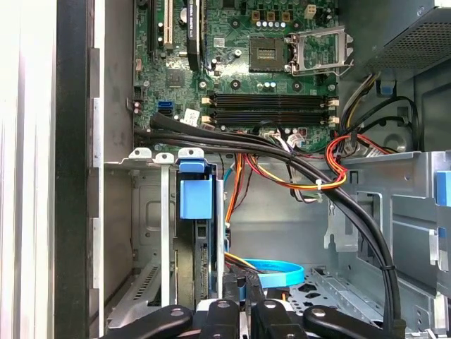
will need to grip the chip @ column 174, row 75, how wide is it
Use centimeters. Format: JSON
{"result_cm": 2.1}
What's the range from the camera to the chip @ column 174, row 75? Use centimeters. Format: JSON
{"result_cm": 32.9}
